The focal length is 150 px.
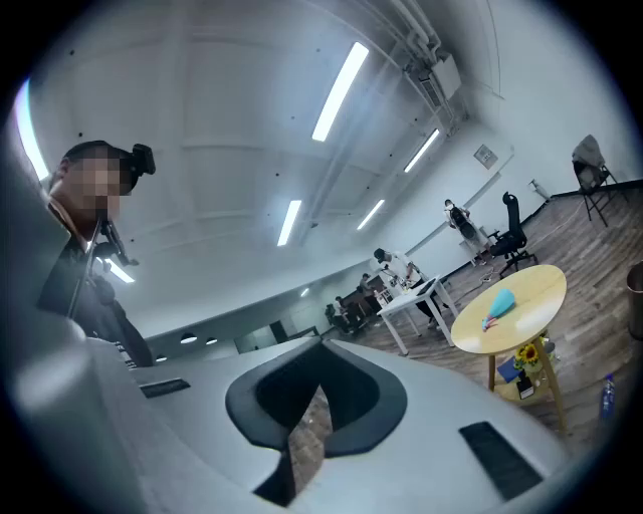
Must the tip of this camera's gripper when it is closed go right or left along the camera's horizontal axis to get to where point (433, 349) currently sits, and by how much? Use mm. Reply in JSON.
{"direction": "right", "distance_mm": 1598}

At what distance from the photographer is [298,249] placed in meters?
5.098

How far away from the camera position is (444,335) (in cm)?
173.6

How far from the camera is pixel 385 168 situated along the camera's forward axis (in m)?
3.859

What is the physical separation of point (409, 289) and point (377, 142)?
335.5 centimetres

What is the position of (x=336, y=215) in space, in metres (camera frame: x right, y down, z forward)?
(0.551, -1.360, 4.862)

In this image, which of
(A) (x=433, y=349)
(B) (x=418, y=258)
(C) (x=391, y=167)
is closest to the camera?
(A) (x=433, y=349)

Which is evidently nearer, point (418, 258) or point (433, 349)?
point (433, 349)

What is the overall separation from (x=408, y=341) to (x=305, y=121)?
4.405 meters

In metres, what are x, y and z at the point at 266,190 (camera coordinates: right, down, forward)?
(-1.154, -1.467, 3.092)

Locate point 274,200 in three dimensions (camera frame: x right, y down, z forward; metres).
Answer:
(-1.053, -1.341, 3.404)

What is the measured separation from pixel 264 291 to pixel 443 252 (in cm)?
573.1

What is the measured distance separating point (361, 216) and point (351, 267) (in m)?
2.326

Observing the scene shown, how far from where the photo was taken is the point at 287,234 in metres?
3.256

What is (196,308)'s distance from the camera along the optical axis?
9.911 ft

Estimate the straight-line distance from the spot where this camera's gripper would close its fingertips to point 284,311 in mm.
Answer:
5553

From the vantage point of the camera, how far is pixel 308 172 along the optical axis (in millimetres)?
3148

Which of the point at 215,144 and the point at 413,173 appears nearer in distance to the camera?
the point at 215,144

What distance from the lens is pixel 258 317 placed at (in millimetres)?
4774

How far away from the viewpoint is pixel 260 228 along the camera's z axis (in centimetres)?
391.9

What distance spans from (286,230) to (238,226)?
139.5cm

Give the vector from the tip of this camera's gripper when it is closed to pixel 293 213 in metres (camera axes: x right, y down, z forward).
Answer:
(-0.466, -0.865, 2.648)

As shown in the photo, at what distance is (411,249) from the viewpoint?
16.785 ft

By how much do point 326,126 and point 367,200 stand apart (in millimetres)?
3399

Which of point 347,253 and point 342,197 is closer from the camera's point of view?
point 342,197

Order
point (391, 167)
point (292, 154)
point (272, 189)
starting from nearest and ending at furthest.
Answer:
point (292, 154), point (272, 189), point (391, 167)

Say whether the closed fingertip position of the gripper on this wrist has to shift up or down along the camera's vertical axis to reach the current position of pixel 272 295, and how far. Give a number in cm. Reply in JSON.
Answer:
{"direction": "down", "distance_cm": 103.4}
